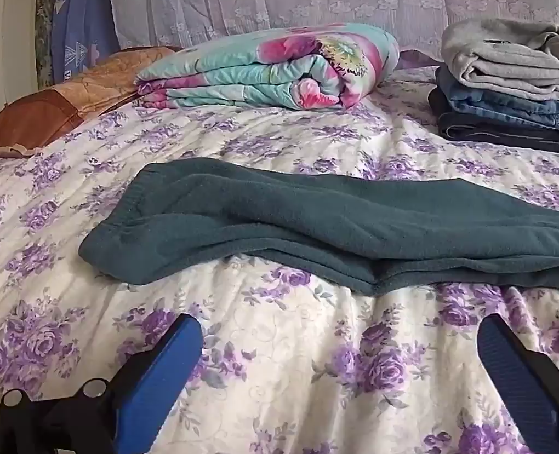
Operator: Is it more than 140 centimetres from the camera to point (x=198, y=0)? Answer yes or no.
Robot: no
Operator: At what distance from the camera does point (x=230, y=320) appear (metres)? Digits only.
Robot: 0.161
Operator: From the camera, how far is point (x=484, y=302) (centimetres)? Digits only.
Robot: 16.5
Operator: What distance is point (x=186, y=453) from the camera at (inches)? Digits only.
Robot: 4.0
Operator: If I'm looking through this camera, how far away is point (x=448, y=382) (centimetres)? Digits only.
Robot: 13.3
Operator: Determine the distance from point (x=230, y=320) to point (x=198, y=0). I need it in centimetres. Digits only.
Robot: 101.2
